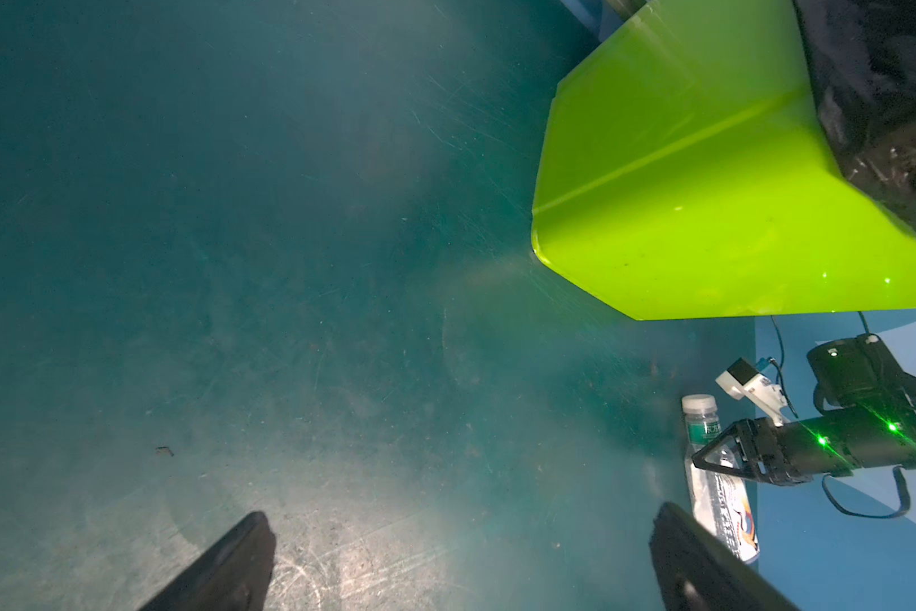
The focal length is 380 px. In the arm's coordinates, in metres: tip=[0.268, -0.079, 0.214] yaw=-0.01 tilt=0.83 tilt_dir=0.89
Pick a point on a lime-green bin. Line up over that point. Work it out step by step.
Lime-green bin: at (701, 214)
Spot straight below the gripper: (289, 421)
Offset right in the image: about 0.230 m
Offset up in the image: about 0.130 m
Image right, in the arm's axes = (cos(yaw), sin(yaw)) = (cos(-0.01), sin(-0.01)) = (1.000, -0.010)
Image up, in the arm's axes = (-sin(yaw), cos(yaw)) = (0.010, 1.000)
Move = offset right * image right + offset up * image up = 0.230 * (1.000, -0.010) + 0.130 * (0.010, 1.000) = (0.231, 0.128) m
Goal = tip + move = (0.268, -0.079) + (0.231, 0.128) = (0.499, 0.049) m
Distance to move = sqrt(0.231^2 + 0.128^2) = 0.264 m
Lined up already (within 0.02 m)? 0.264 >= 0.02, so no
